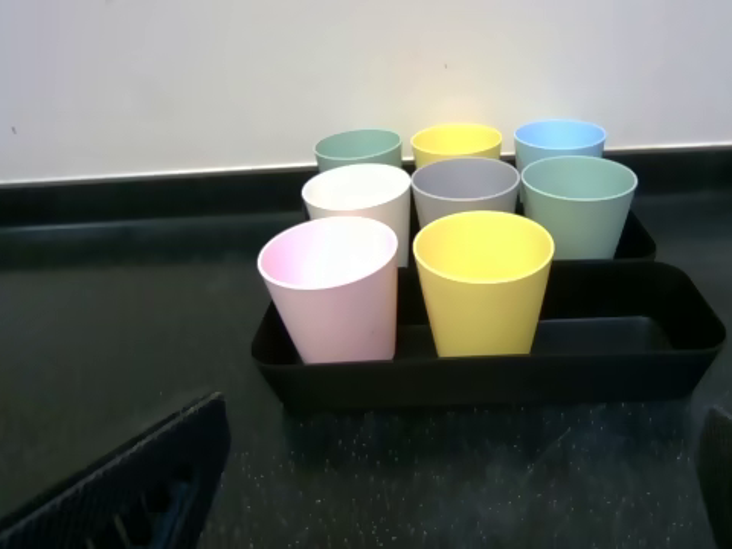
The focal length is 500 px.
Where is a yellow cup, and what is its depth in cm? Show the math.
Pixel: (485, 250)
Endpoints: (482, 210), (488, 354)
Span in pixels = sqrt((488 - 482)^2 + (354 - 210)^2) = 144 px
Physical span: about 8.6 cm
Depth = focal length * physical span / span in pixels = 500 * 8.6 / 144 = 29.9 cm
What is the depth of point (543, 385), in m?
0.270
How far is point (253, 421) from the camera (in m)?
0.288
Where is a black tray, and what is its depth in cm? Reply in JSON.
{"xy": [632, 328], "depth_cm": 33.1}
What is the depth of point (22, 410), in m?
0.305
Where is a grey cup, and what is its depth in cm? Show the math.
Pixel: (458, 183)
Endpoints: (413, 196), (519, 179)
Span in pixels = sqrt((519 - 413)^2 + (196 - 179)^2) = 107 px
Physical span: about 7.7 cm
Depth = focal length * physical span / span in pixels = 500 * 7.7 / 107 = 36.0 cm
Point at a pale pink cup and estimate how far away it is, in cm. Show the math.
Pixel: (327, 261)
Endpoints: (327, 218), (327, 362)
Span in pixels = 362 - 218 = 144 px
Physical span: about 8.6 cm
Depth = focal length * physical span / span in pixels = 500 * 8.6 / 144 = 29.9 cm
